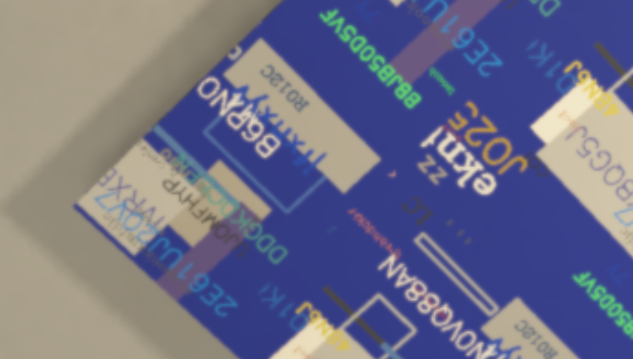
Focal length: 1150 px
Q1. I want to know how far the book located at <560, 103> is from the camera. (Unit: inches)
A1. 11.1 in.

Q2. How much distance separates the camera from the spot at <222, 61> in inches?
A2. 11.3 in.

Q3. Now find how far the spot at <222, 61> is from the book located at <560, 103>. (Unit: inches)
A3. 3.3 in.

